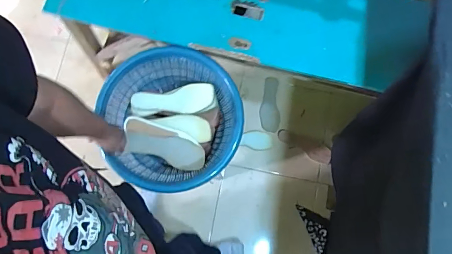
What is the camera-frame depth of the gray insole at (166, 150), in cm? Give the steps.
Edges: (126, 135), (205, 161)
Physical size parallel to the image plane: about 24.7 cm
Size in pixels = sqrt((205 - 126)^2 + (161 - 135)^2) = 83 px
Focal length: about 350 px
Depth = focal length * physical size / size in pixels = 350 * 24.7 / 83 = 104.2 cm
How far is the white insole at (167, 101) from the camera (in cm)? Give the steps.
Edges: (131, 108), (215, 94)
Physical size parallel to the image plane: about 25.2 cm
Size in pixels = sqrt((215 - 131)^2 + (108 - 94)^2) = 85 px
Depth = focal length * physical size / size in pixels = 350 * 25.2 / 85 = 103.8 cm
